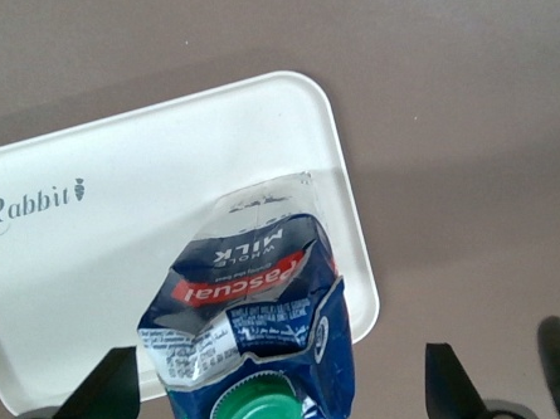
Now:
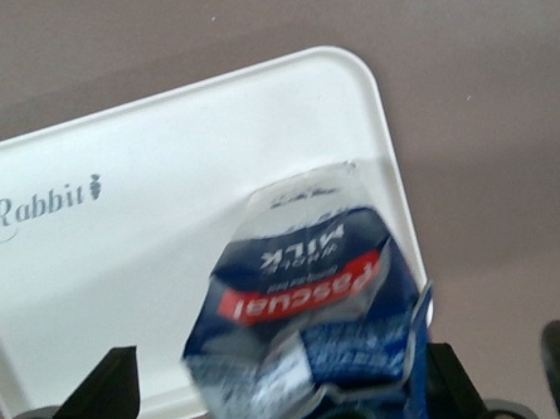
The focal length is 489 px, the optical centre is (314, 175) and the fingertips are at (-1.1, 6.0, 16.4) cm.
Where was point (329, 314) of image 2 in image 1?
[255, 298]
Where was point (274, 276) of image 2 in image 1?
[223, 269]
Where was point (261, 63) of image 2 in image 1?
[229, 84]
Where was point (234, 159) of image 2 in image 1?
[203, 168]
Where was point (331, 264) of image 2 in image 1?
[268, 260]
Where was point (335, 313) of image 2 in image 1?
[260, 297]
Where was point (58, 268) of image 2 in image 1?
[45, 260]
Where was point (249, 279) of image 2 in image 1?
[202, 271]
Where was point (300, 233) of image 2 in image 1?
[249, 234]
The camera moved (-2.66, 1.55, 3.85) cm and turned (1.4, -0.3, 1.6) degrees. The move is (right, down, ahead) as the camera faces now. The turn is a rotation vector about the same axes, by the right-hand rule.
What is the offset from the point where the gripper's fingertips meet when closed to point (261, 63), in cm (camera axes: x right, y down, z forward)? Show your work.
Same point in image 1: (229, 84)
Lens distortion: small
Without the rotation = (229, 84) rotated by (-1.4, 0.3, -1.6) degrees = (230, 99)
Disparity in y = 99 - 63 = 36 px
Pixels from centre = 99 - 175 = -76 px
Depth = (focal length * move down - pixels from centre * move ahead) / disparity = (489 * 1.55 - (-76) * 3.85) / 36 = (757.95 - (-292.6)) / 36 = 1050.55 / 36 = 29.2 cm
Right of the camera = (x - centre x) * depth / focal length = (261 - 314) * 29.2 / 489 = -3.2 cm
Down from the camera = (y - centre y) * depth / focal length = (63 - 175) * 29.2 / 489 = -6.7 cm
Offset = (right, down, depth) - fingertips = (-3.2, -6.7, 29.2) - (-1.1, 6.0, 16.4) = (-2.1, -12.7, 12.8) cm
Between the fingers? no
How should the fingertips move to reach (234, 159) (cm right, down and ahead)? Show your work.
Same point in image 1: (203, 168)
Lens distortion: small
Without the rotation = (203, 168) rotated by (-1.4, 0.3, -1.6) degrees = (206, 183)
Disparity in x = 206 - 234 = -28 px
Pixels from centre = 206 - 314 = -108 px
Depth = (focal length * move right - pixels from centre * move ahead) / disparity = (489 * (-2.66) - (-108) * 3.85) / (-28) = (-1300.74 - (-415.8)) / (-28) = -884.94 / (-28) = 31.6 cm
Right of the camera = (x - centre x) * depth / focal length = (234 - 314) * 31.6 / 489 = -5.2 cm
Down from the camera = (y - centre y) * depth / focal length = (159 - 175) * 31.6 / 489 = -1.0 cm
Offset = (right, down, depth) - fingertips = (-5.2, -1.0, 31.6) - (-1.1, 6.0, 16.4) = (-4.1, -7.0, 15.2) cm
Between the fingers? no
